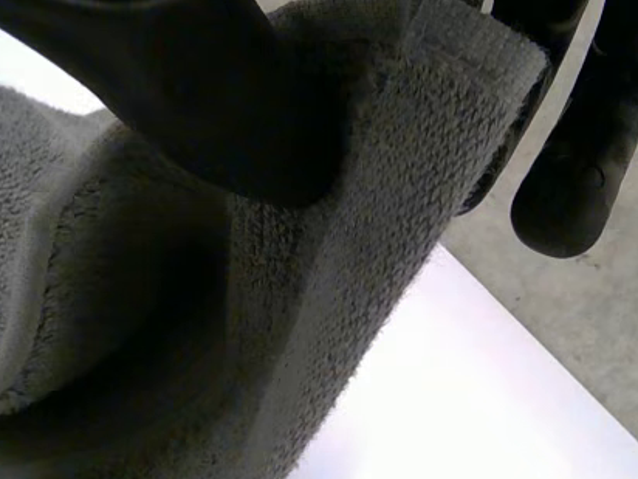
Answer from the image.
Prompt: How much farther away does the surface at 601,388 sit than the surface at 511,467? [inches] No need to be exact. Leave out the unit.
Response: 8

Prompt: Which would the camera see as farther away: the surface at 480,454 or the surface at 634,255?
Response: surface at 634,255

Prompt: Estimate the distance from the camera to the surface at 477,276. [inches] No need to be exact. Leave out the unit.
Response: 28

